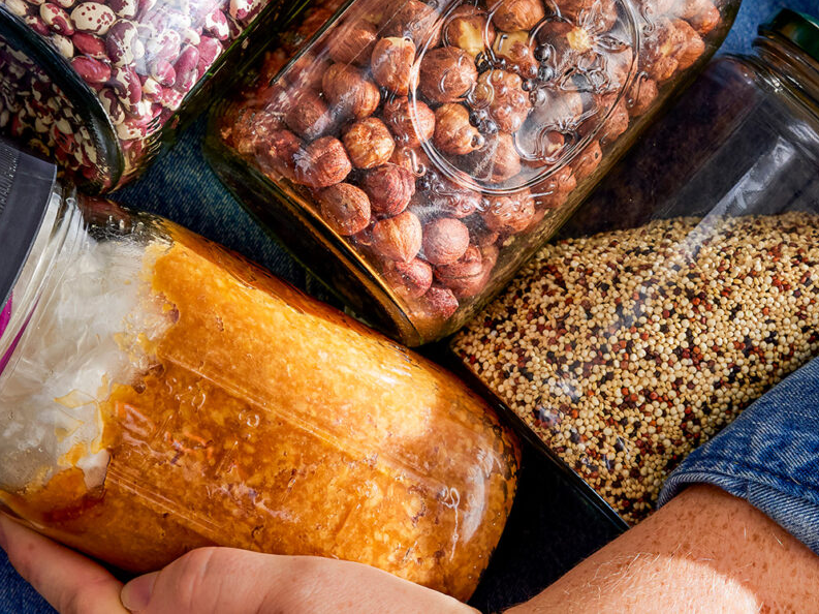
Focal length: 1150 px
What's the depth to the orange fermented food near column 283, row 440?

~319 mm

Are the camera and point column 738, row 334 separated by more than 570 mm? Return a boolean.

False

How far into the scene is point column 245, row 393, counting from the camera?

~318 mm

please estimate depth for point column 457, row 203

~331 mm

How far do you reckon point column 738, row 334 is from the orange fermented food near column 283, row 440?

~139 mm

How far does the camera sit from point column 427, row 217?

~329 mm

